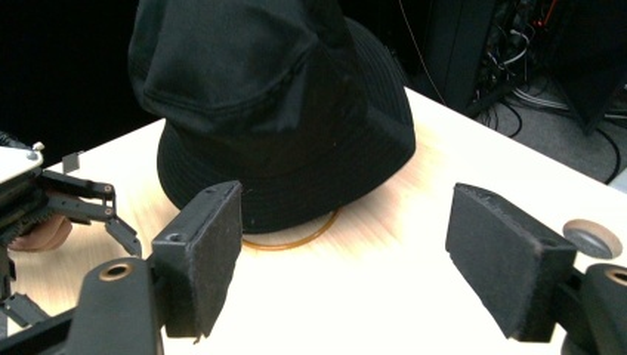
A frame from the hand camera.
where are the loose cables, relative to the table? on the floor beside it
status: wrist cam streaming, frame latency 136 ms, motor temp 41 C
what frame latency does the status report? The frame latency is 136 ms.
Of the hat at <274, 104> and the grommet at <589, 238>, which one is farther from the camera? the grommet
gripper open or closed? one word open
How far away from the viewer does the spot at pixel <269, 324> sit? approx. 295 millimetres
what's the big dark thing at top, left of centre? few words a black bucket hat
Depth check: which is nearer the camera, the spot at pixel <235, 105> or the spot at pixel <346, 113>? the spot at pixel <235, 105>
